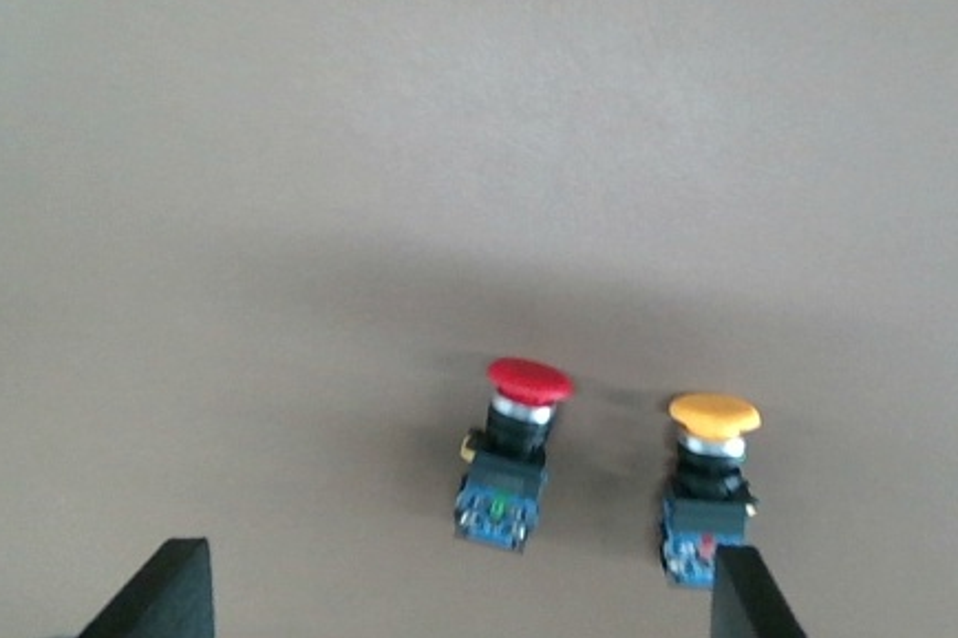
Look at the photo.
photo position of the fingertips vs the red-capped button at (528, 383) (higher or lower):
lower
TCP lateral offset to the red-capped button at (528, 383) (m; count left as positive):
-0.014
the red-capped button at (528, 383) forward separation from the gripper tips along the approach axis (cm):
20.0
